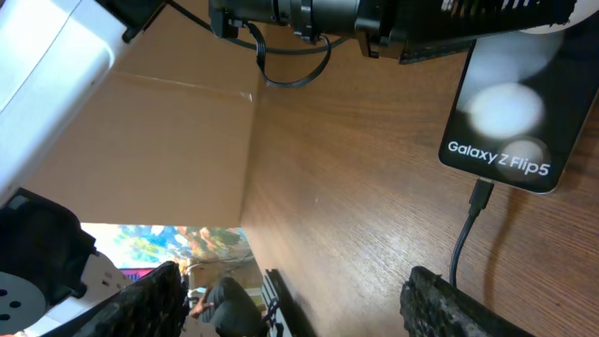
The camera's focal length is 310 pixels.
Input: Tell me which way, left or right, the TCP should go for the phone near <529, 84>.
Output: right
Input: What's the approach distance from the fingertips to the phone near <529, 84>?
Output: 0.124m
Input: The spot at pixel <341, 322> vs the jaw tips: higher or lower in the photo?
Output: lower
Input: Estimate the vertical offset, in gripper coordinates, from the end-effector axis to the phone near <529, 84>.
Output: up 0.040m
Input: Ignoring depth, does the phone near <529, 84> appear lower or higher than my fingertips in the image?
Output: higher
